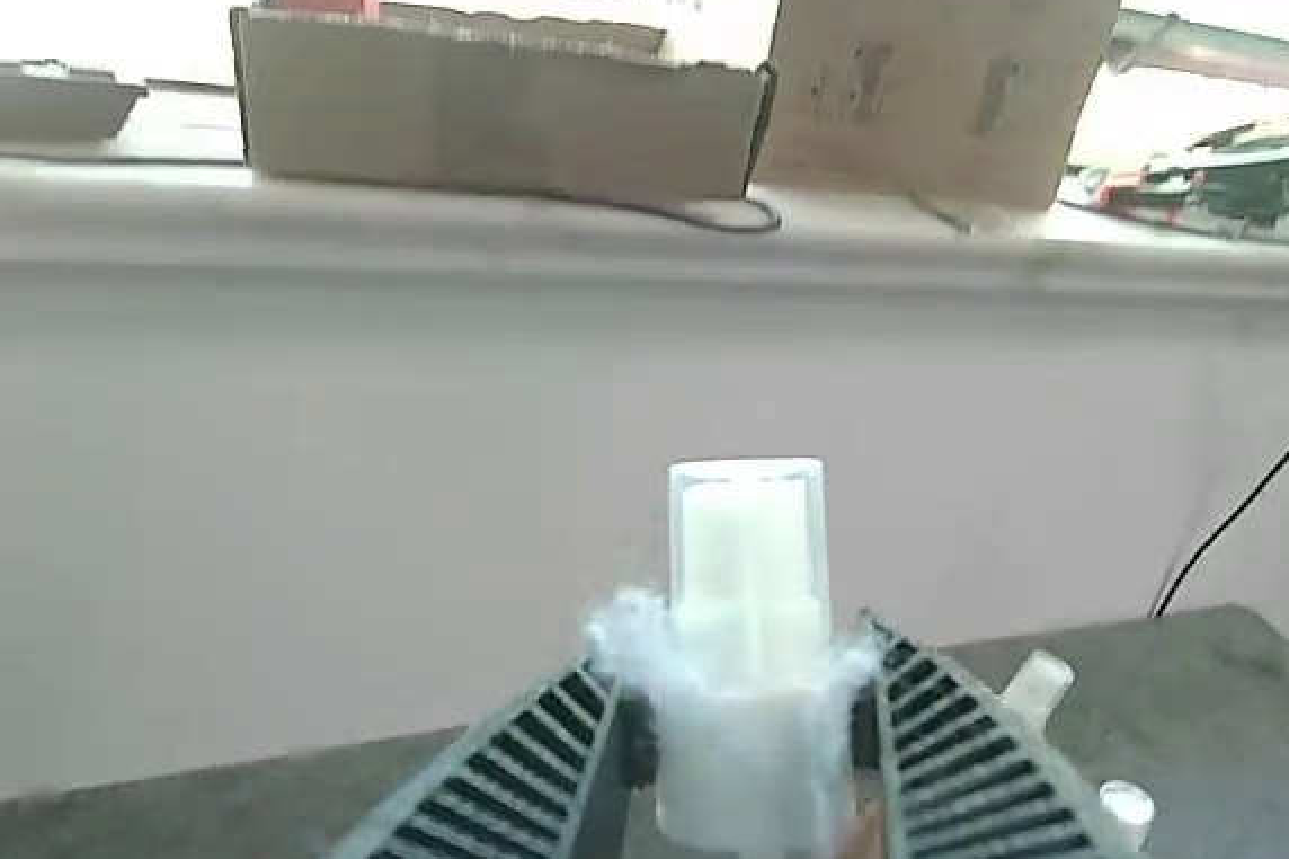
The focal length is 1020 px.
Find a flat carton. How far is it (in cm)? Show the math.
Pixel: (496, 104)
Endpoints: (237, 90), (762, 139)
Span in pixels = sqrt((762 - 237)^2 + (139 - 90)^2) = 527 px
Actual span: about 17.7 cm
Depth = focal length * actual span / span in pixels = 1020 * 17.7 / 527 = 34.3 cm
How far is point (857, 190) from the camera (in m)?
0.471
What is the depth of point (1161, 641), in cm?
73.4
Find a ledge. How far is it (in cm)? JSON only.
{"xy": [451, 206], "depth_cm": 36.1}
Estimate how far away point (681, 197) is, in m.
0.380
